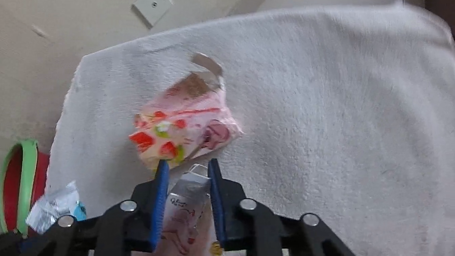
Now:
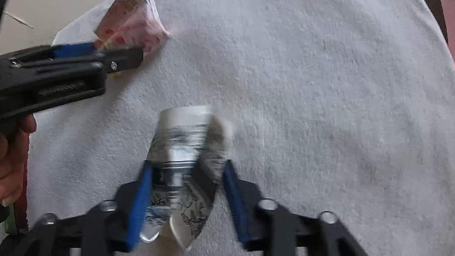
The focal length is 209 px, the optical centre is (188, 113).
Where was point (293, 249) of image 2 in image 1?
on the gripper
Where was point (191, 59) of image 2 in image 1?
[259, 163]
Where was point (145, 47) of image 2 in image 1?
[210, 140]
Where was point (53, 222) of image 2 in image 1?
on the gripper
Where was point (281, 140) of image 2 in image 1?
out of view
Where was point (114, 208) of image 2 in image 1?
on the gripper
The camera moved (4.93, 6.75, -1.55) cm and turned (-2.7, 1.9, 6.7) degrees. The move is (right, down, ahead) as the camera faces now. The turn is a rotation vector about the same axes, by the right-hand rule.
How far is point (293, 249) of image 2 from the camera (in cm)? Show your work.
Match in image 1: it moves with the camera, so can't triangulate
Estimated depth ≈ 5.1 cm
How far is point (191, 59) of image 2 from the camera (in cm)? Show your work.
Match in image 1: (259, 163)
Lens distortion: too large to triangulate
Estimated depth ≈ 16.5 cm
